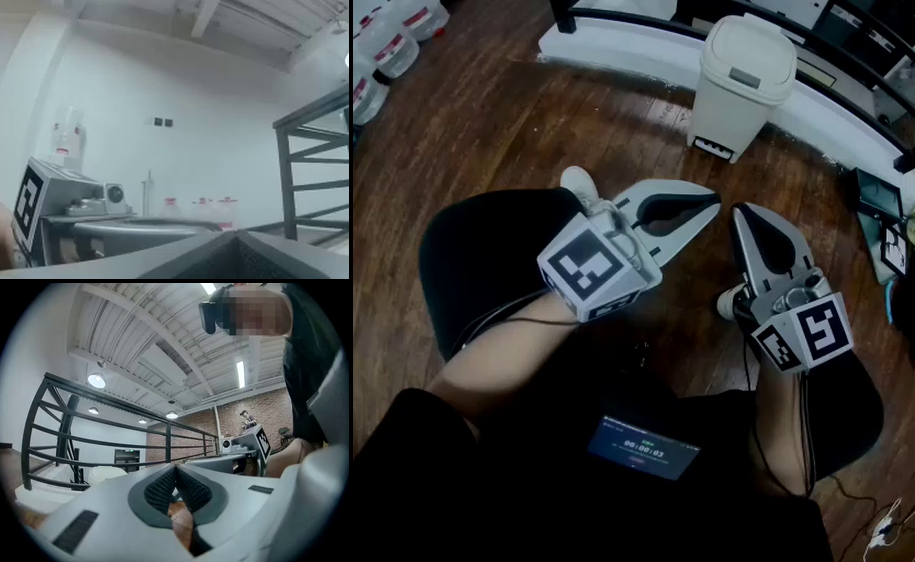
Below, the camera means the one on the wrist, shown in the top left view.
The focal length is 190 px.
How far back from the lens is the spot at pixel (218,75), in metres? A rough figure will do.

2.93 metres.

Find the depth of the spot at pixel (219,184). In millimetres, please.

2405 millimetres.

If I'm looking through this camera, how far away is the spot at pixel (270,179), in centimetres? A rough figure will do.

252 centimetres.

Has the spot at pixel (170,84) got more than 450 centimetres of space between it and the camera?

No.

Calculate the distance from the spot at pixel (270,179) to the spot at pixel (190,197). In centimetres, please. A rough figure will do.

123 centimetres.

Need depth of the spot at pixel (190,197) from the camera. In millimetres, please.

2323 millimetres.

